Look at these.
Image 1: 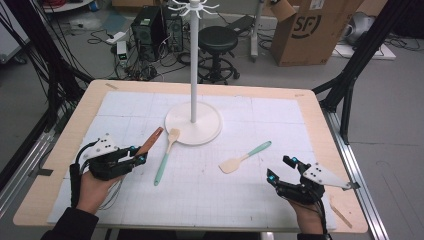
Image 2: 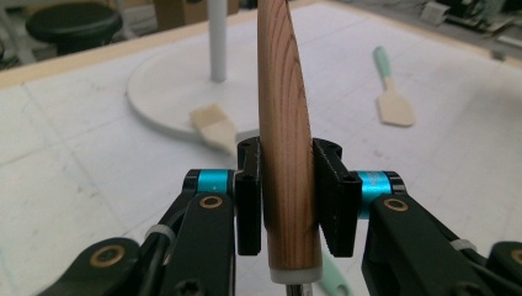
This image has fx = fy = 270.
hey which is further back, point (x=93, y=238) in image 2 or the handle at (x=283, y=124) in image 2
Point (x=93, y=238) in image 2
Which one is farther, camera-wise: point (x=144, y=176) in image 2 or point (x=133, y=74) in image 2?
Point (x=133, y=74) in image 2
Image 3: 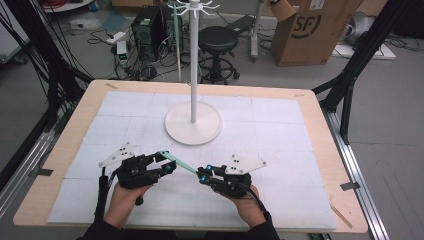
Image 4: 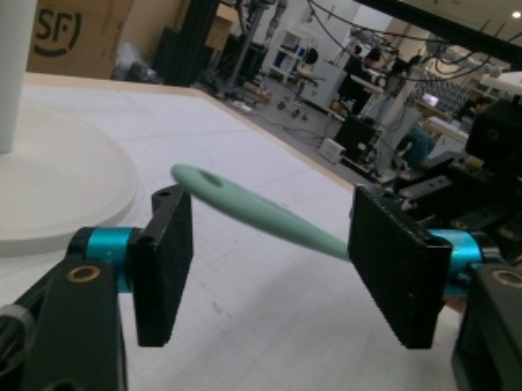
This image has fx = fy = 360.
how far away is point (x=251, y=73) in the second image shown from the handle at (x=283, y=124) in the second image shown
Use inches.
10.7 inches
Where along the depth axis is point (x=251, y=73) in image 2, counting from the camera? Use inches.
13.4 inches
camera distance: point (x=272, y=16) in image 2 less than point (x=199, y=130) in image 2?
Yes
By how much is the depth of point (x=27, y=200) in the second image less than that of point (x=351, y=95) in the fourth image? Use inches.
157.7 inches
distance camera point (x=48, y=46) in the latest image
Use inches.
56.8 inches
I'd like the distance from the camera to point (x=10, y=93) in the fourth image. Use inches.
8.9 inches
